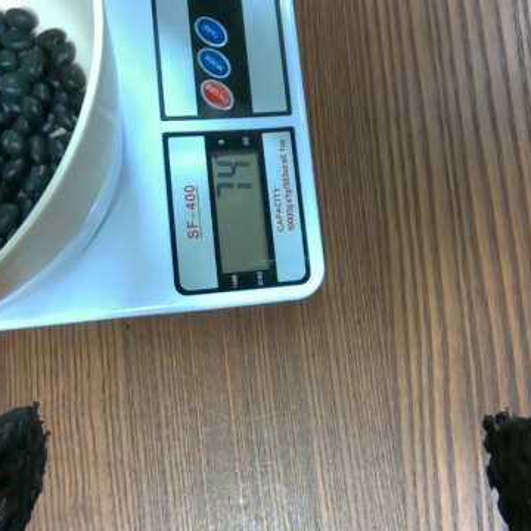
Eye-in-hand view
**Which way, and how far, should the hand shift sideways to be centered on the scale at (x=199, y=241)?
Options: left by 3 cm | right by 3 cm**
left by 3 cm

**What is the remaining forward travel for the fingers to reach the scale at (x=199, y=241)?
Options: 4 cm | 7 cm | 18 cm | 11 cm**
11 cm

